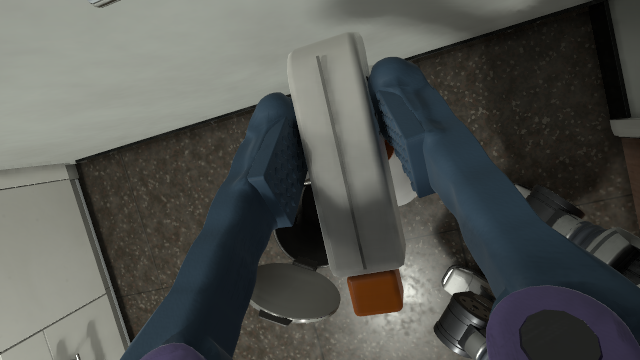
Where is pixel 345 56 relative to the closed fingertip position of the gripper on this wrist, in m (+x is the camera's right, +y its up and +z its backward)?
(0.001, 0.014, 0.018)

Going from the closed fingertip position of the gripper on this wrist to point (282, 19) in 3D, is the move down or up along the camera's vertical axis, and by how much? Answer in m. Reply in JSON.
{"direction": "up", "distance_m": 0.220}

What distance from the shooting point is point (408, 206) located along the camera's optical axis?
4.406 ft

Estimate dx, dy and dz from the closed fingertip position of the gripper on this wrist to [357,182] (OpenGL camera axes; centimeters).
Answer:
(0.4, -2.4, 1.7)

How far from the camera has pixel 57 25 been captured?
41.6 cm

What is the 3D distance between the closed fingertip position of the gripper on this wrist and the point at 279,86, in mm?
1010

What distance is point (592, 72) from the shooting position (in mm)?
1176

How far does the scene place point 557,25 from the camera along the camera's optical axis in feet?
3.863

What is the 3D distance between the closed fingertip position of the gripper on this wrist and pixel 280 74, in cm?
85.9

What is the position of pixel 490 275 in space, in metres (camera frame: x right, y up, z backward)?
(0.033, -0.018, -0.074)

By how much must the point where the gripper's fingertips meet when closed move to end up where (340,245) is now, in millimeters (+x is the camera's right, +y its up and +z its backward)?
(-1, -43, 15)

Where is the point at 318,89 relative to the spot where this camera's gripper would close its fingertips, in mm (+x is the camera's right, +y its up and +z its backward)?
(-7, 5, 16)

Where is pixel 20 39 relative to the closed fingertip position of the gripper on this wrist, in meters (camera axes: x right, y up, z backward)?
(-0.339, 0.133, -0.291)

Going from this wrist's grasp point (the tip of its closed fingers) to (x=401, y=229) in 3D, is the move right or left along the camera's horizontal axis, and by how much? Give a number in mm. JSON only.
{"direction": "right", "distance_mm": 20}

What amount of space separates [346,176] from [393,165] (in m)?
0.102

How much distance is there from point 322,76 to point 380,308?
74 millimetres

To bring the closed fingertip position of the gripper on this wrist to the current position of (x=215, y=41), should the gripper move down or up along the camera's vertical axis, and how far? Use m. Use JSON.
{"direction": "up", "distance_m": 0.193}

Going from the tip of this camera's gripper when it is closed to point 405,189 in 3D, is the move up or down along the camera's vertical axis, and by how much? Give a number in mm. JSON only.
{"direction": "down", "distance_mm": 29}

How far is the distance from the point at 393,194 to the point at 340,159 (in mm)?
25

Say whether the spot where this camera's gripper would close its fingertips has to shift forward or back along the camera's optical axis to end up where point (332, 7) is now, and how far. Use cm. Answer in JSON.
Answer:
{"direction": "forward", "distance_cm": 45.1}
